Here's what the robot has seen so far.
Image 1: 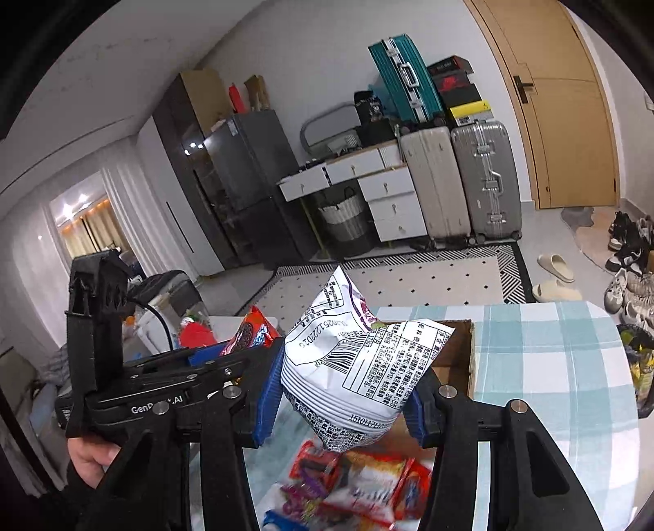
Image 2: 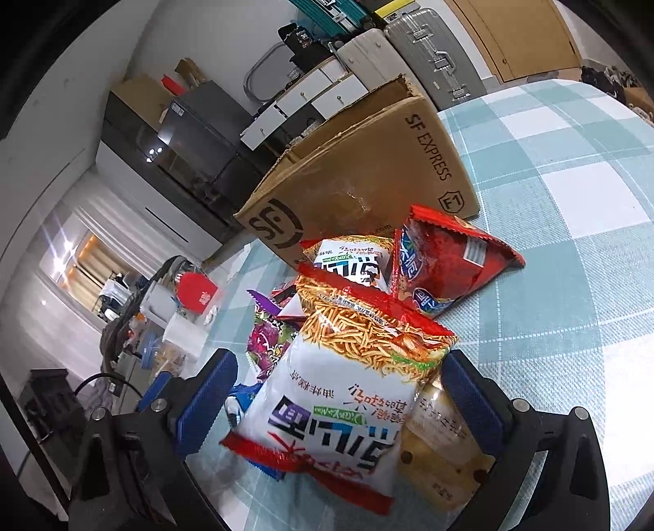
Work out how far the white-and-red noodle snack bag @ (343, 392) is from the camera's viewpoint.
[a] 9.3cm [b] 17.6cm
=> [a]
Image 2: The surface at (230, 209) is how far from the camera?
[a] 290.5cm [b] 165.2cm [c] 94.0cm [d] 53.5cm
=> [a]
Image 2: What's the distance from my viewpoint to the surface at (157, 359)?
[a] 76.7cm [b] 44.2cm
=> [a]
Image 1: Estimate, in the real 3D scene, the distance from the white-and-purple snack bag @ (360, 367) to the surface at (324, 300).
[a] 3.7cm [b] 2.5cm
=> [a]
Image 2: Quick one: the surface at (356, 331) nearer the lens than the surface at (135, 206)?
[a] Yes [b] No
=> [a]
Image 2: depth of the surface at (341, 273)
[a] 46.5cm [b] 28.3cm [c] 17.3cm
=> [c]
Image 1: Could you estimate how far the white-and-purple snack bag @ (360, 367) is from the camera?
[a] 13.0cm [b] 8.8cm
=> [b]
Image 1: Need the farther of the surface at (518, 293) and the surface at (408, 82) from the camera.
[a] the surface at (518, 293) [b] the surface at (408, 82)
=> [b]
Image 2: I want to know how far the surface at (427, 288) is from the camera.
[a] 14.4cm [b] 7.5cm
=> [a]
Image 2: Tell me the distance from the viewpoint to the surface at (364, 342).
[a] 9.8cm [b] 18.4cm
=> [a]
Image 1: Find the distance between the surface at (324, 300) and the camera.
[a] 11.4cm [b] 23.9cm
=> [a]
